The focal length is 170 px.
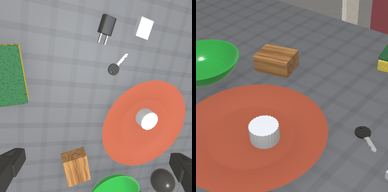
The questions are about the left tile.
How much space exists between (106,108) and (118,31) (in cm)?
16.1

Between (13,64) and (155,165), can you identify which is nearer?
(13,64)

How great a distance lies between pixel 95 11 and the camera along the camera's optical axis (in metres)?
0.304

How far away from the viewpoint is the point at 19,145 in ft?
1.138

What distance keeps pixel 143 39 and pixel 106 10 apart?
0.095m

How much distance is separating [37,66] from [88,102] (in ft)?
0.404

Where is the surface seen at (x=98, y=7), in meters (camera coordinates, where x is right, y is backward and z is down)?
(0.004, -0.303, -0.155)

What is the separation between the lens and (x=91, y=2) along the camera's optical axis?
0.297m

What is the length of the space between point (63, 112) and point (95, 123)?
78 millimetres

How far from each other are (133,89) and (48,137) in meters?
0.206

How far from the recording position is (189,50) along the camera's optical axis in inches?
15.57

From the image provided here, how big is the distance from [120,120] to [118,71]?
0.375 ft

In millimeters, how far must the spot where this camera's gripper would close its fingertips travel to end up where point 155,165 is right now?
440

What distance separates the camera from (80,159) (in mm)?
365

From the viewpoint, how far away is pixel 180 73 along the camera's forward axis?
40.9cm

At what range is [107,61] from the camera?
0.343 m

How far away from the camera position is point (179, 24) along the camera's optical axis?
36.4 cm

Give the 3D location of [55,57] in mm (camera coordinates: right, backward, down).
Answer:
(-72, -310, -69)

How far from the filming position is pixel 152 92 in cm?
39.0

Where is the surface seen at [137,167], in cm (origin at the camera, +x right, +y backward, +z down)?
(11.6, -47.7, 19.8)

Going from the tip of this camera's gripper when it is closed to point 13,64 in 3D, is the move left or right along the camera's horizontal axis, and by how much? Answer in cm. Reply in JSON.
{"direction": "left", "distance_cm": 12.8}
